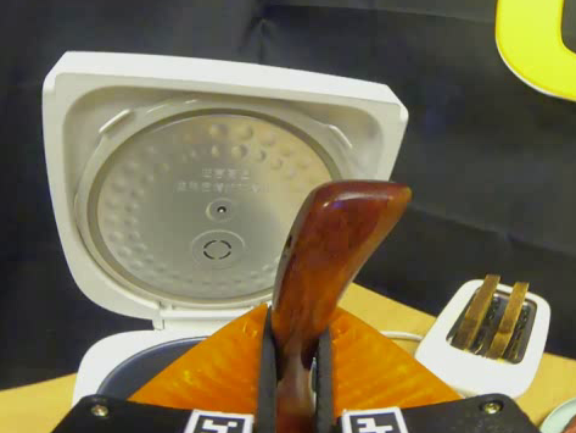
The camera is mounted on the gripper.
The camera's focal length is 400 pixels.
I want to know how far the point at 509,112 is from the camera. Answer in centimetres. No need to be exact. About 53 cm.
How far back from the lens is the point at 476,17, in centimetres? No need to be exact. About 50 cm.
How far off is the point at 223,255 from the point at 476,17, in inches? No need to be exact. About 22 in.
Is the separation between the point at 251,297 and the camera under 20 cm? No.
